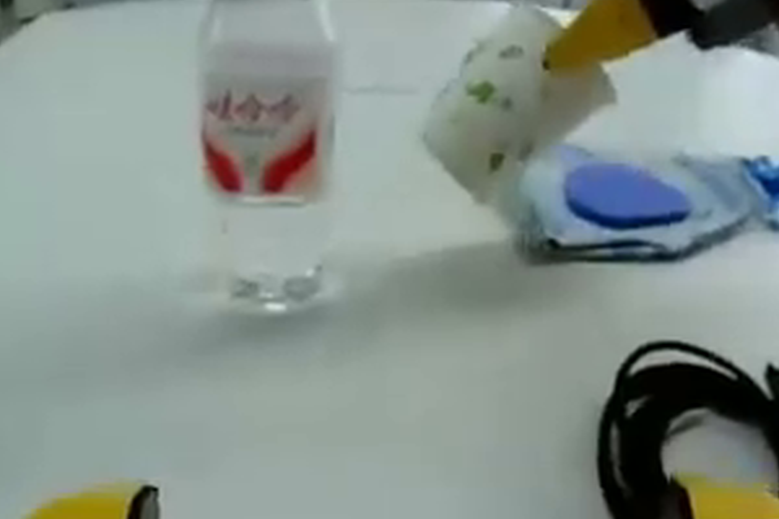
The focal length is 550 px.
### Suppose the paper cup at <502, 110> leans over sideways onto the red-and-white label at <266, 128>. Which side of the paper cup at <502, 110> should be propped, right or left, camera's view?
left

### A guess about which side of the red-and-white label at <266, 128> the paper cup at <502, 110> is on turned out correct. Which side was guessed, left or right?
right

